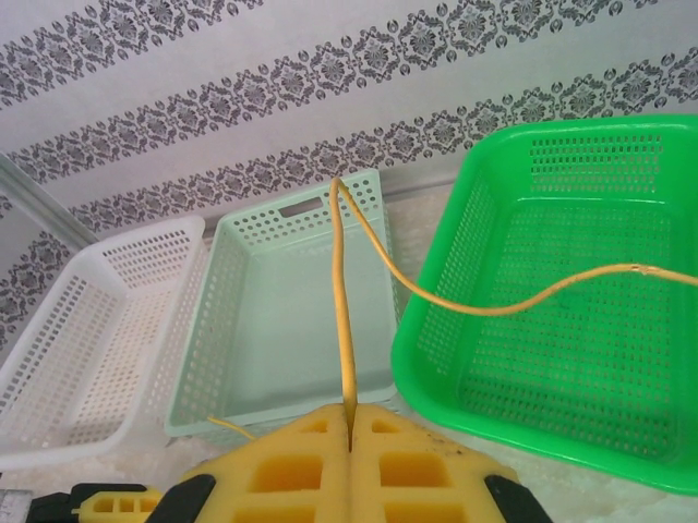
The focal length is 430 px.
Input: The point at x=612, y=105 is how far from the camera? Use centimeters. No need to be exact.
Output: ~55 centimeters
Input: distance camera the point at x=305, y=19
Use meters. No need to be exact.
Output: ~0.52 meters
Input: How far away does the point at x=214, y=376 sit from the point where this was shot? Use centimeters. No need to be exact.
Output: ~53 centimeters
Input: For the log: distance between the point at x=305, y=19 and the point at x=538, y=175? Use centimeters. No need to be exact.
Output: ~34 centimeters
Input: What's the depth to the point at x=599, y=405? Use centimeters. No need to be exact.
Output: ~38 centimeters
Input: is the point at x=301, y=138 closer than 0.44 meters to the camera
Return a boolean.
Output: False
